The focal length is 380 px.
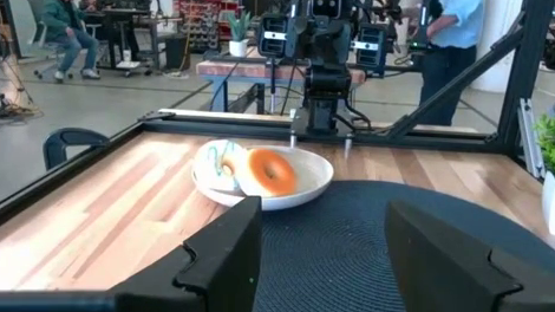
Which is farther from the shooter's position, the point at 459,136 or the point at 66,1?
the point at 66,1

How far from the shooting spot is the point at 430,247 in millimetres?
78

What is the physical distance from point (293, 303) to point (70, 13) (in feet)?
16.316

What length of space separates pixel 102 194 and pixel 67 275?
0.196 m

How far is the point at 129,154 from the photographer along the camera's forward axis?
29.72 inches

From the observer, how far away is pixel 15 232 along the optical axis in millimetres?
474

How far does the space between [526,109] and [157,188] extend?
720 millimetres

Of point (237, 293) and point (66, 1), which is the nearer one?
point (237, 293)

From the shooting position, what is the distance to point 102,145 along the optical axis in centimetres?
73.9

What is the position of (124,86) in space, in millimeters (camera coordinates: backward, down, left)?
(-4809, -856, 1886)

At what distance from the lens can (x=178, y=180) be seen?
0.638 metres

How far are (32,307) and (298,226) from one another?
473mm

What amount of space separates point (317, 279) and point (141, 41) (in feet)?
17.525

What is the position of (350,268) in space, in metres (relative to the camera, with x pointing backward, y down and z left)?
(-0.415, 0.123, -0.080)

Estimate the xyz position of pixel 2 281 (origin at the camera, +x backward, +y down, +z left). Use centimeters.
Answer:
(-39.0, 12.4, 27.1)

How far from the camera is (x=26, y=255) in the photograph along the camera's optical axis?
43.0cm

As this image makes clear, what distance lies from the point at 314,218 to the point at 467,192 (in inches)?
11.25

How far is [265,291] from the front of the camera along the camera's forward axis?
1.252ft

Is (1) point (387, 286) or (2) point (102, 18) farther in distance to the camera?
(2) point (102, 18)

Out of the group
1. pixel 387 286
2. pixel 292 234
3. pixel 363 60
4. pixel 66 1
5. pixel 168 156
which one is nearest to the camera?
pixel 387 286

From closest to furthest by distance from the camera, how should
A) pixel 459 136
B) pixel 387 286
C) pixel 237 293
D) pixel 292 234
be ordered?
1. pixel 237 293
2. pixel 387 286
3. pixel 292 234
4. pixel 459 136

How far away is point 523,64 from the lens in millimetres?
738

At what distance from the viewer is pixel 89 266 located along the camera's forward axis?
0.414 meters
